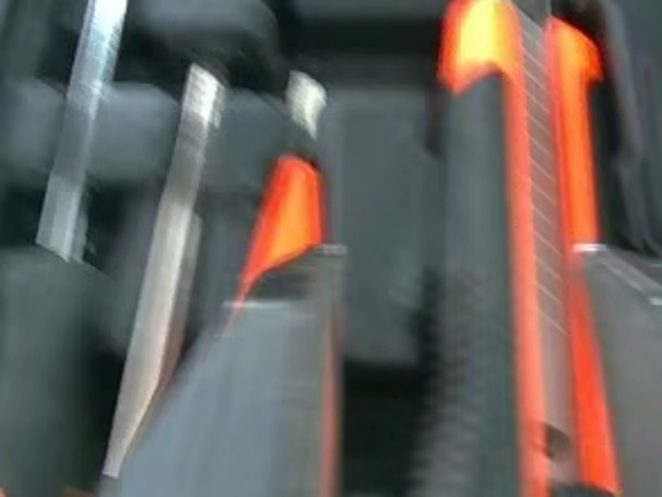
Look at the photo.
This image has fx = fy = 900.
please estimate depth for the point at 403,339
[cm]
14.5cm

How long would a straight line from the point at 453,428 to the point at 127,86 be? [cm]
11.6cm

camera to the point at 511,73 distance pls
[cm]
15.6cm

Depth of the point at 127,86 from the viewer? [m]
0.180m

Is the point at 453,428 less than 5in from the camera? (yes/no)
yes

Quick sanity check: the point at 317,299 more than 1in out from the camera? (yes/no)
yes

